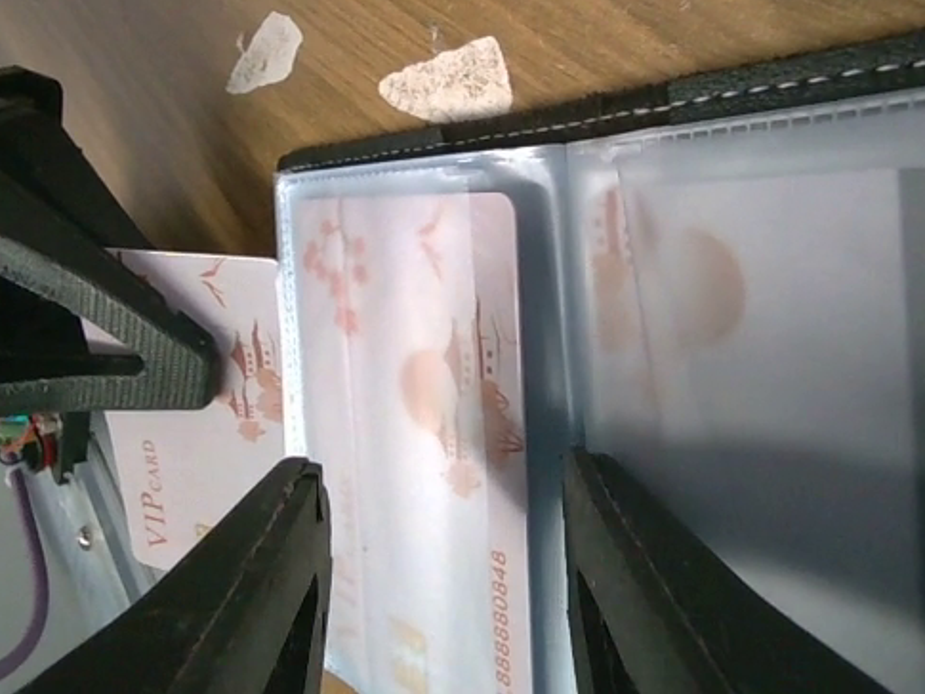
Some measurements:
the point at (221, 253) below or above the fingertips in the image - Above
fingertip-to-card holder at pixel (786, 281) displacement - Right: 1.4 inches; up: 1.3 inches; back: 0.1 inches
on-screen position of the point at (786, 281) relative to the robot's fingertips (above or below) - Above
